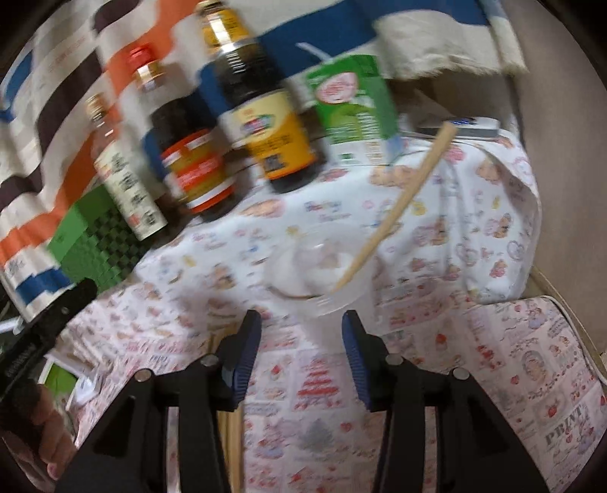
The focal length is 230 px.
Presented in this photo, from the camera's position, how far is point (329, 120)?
0.653ft

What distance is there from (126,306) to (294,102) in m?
0.40

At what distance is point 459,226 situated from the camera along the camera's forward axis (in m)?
0.21

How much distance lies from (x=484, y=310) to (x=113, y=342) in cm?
65.9

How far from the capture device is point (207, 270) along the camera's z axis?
0.856 feet

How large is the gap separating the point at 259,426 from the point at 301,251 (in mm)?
185

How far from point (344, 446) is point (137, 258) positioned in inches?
13.42

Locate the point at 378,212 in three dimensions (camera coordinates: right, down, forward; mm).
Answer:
(73, -42, 212)

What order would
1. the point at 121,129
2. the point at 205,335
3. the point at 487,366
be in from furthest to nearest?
the point at 205,335 → the point at 121,129 → the point at 487,366

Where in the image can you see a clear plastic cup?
(322,281)

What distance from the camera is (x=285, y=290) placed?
0.657ft

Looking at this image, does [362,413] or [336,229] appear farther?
[336,229]

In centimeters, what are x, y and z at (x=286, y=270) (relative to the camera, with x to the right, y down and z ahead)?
(-1.5, 1.4, 22.3)

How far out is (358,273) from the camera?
6.29 inches

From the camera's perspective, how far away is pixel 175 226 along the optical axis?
28.0 centimetres

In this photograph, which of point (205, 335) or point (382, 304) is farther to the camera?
point (205, 335)

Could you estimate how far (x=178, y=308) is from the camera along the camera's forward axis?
0.30m

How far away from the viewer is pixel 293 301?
162mm
